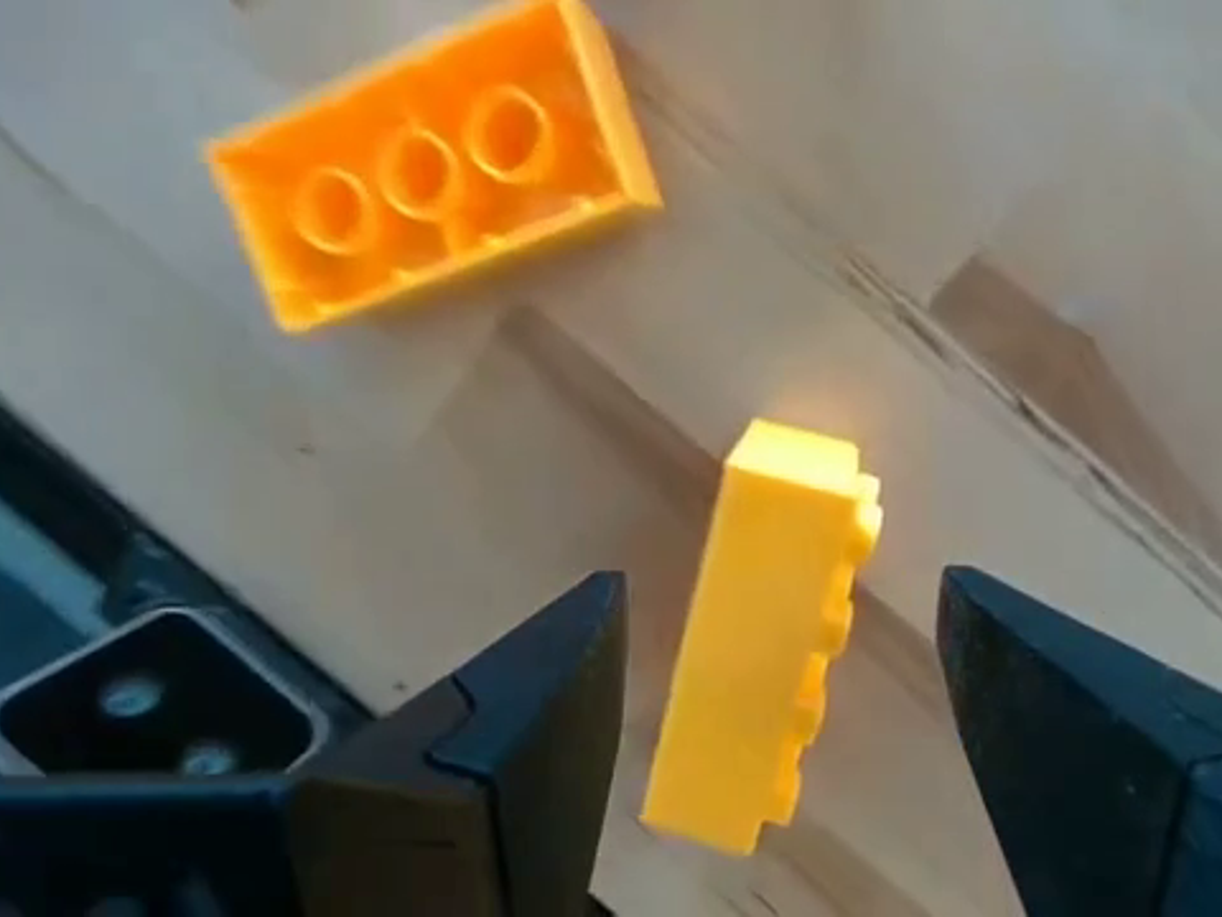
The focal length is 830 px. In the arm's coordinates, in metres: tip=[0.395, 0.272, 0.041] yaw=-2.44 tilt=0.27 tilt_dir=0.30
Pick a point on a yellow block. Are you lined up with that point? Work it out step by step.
Yellow block: pixel (767, 640)
Where the gripper would land: (804, 572)
Error right in the picture ≈ -0.005 m
Error up in the picture ≈ -0.011 m
Picture right, in the arm's axes = (cos(yaw), sin(yaw)) = (cos(-2.44), sin(-2.44)) = (-0.764, -0.645)
Picture up, in the arm's axes = (-sin(yaw), cos(yaw)) = (0.645, -0.764)
Move = error right × picture right + error up × picture up = -0.005 × (-0.764, -0.645) + (-0.011) × (0.645, -0.764) = (-0.003, 0.012) m
New position = tip + move = (0.395, 0.272) + (-0.003, 0.012) = (0.392, 0.284) m
Distance to move = √((-0.003)² + 0.012²) = 0.012 m
Lined up (within 0.02 m)? 0.012 < 0.02, so yes
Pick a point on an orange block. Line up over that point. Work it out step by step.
Orange block: pixel (431, 159)
Where the gripper would land: (804, 572)
Error right in the picture ≈ -0.061 m
Error up in the picture ≈ 0.058 m
Picture right, in the arm's axes = (cos(yaw), sin(yaw)) = (cos(-2.44), sin(-2.44)) = (-0.764, -0.645)
Picture up, in the arm's axes = (-sin(yaw), cos(yaw)) = (0.645, -0.764)
Move = error right × picture right + error up × picture up = -0.061 × (-0.764, -0.645) + 0.058 × (0.645, -0.764) = (0.084, -0.005) m
New position = tip + move = (0.395, 0.272) + (0.084, -0.005) = (0.479, 0.267) m
Distance to move = √(0.084² + (-0.005)²) = 0.084 m
Lined up before the move (within 0.02 m)? 0.084 ≥ 0.02, so no
